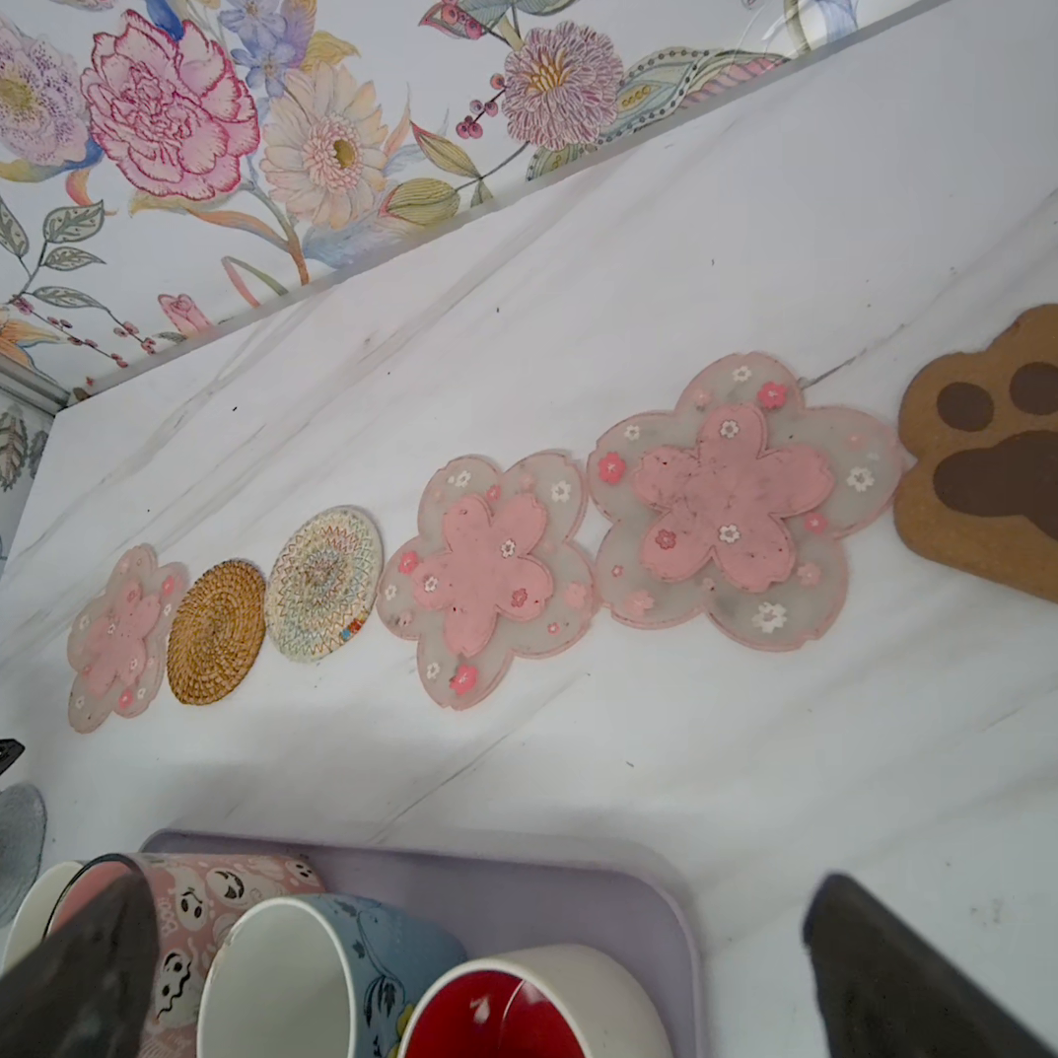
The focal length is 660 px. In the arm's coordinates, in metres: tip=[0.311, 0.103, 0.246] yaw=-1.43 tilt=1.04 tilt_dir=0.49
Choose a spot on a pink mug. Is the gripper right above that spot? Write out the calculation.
Pink mug: pixel (206, 890)
Where the gripper would land: (751, 900)
Error right in the picture: about -0.223 m
Error up in the picture: about 0.006 m
Picture right, in the arm's axes = (cos(yaw), sin(yaw)) = (cos(-1.43), sin(-1.43)) = (0.140, -0.990)
Picture up, in the arm's axes = (-sin(yaw), cos(yaw)) = (0.990, 0.140)
Move = error right * picture right + error up * picture up = -0.223 * (0.140, -0.990) + 0.006 * (0.990, 0.140) = (-0.025, 0.222) m
Target = tip + move = (0.311, 0.103) + (-0.025, 0.222) = (0.286, 0.325) m
Distance to move = sqrt((-0.025)^2 + 0.222^2) = 0.223 m
Lined up (within 0.02 m)? 0.223 >= 0.02, so no
